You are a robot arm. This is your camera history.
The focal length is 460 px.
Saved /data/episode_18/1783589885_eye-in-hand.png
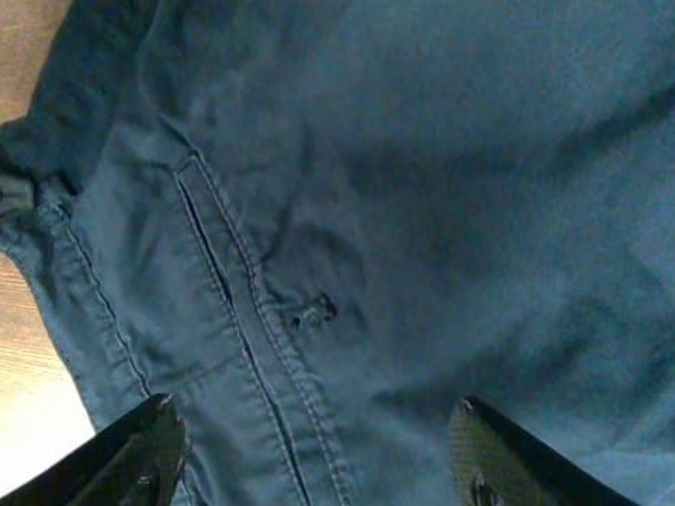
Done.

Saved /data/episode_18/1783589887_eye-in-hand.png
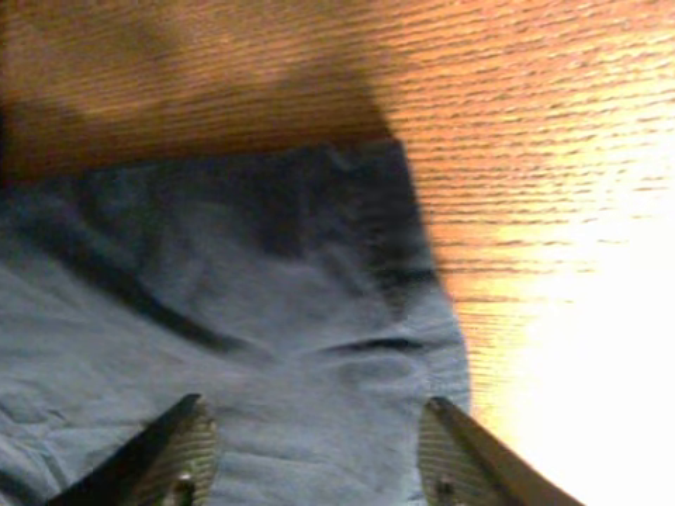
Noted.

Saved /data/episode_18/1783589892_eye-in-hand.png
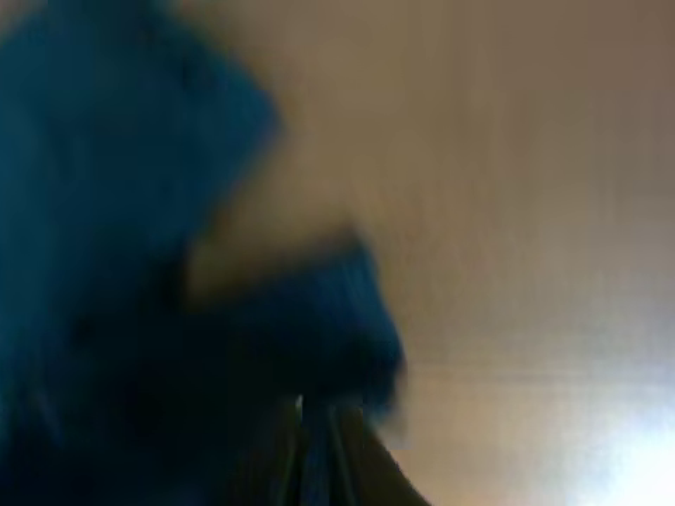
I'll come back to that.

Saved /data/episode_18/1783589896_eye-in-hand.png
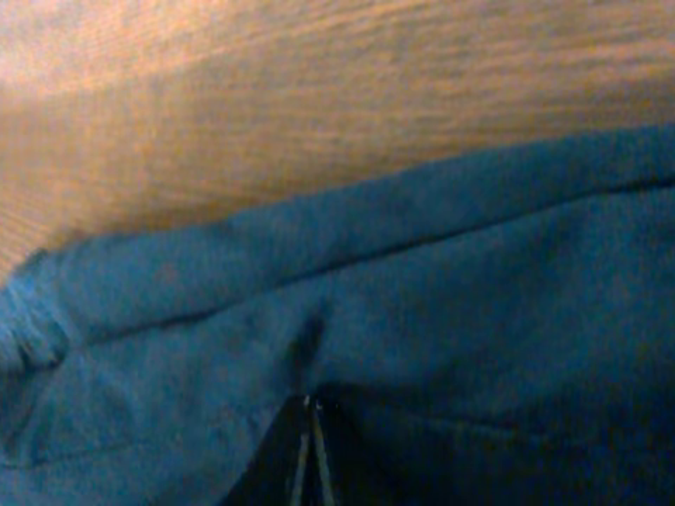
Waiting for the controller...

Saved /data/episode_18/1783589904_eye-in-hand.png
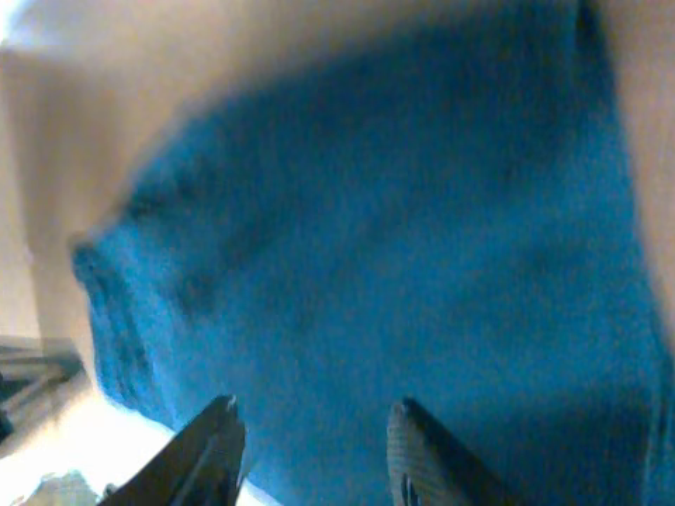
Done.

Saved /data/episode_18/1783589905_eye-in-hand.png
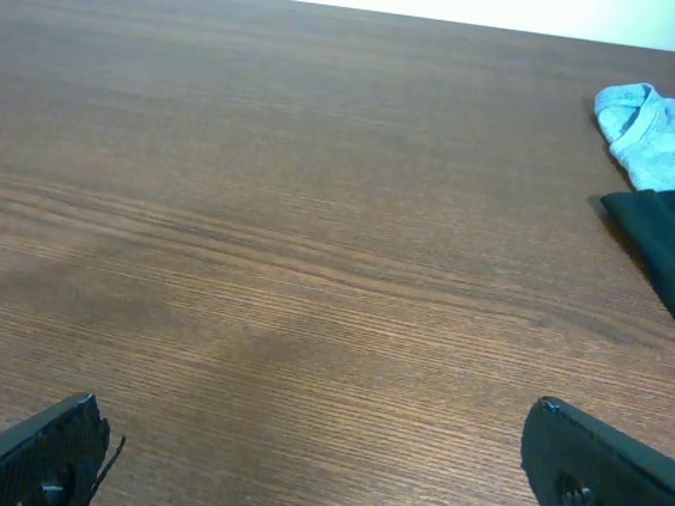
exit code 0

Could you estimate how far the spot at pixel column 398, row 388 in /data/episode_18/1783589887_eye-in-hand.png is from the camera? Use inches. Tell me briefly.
The depth is 6.1 in.
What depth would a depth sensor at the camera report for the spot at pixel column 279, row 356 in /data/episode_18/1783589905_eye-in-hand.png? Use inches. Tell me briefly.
The camera is 9.5 in from the spot at pixel column 279, row 356 in /data/episode_18/1783589905_eye-in-hand.png.
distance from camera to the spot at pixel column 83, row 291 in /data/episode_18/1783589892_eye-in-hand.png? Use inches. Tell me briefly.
Depth: 13.8 in.
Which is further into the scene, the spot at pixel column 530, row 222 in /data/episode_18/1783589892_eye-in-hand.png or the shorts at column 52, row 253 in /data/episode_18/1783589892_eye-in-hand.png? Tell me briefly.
The shorts at column 52, row 253 in /data/episode_18/1783589892_eye-in-hand.png is the more distant one.
